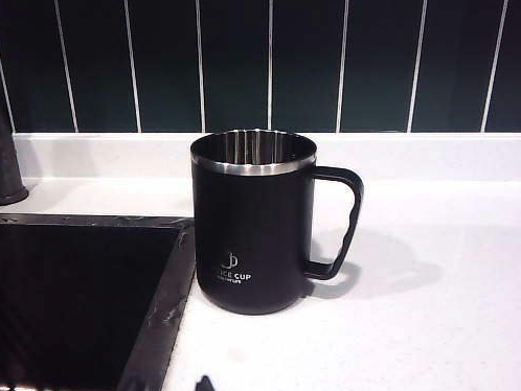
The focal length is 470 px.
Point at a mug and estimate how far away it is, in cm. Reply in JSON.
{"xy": [254, 176], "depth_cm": 28.4}
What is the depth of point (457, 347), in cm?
29.3
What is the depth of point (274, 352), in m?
0.295
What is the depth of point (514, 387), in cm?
26.3
